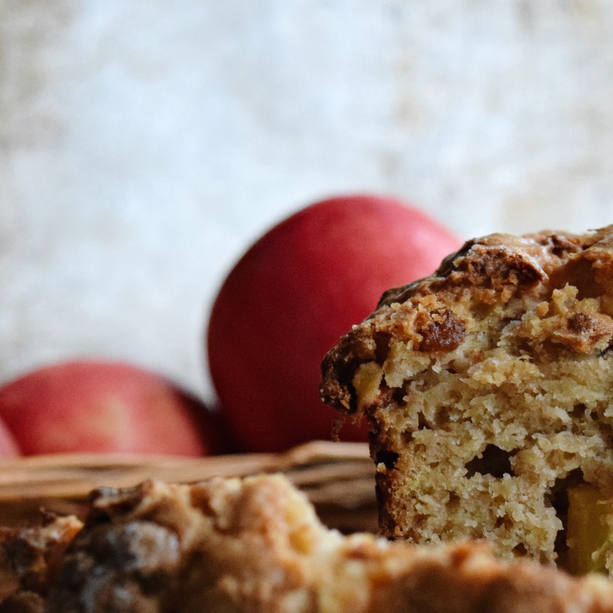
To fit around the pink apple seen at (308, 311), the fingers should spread 6.8 centimetres.
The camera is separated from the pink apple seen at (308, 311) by 48.8 centimetres.
